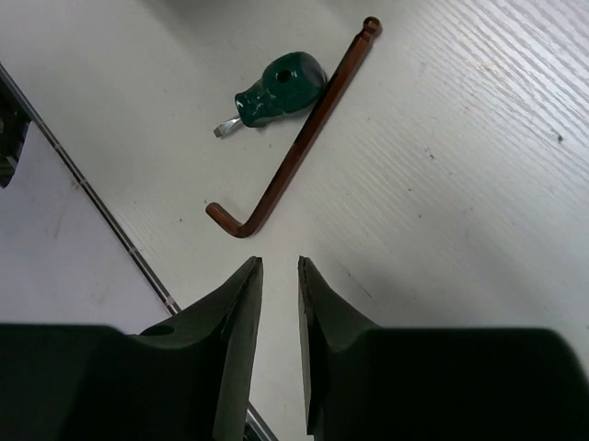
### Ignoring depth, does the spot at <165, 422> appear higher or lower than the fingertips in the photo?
lower

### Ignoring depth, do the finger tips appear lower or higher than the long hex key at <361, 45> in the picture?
lower

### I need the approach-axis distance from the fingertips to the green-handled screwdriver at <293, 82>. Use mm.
119 millimeters

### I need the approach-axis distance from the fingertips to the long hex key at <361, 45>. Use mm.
134 millimeters

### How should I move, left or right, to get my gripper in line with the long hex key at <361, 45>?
right

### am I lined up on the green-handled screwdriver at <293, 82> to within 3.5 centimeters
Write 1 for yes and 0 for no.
1

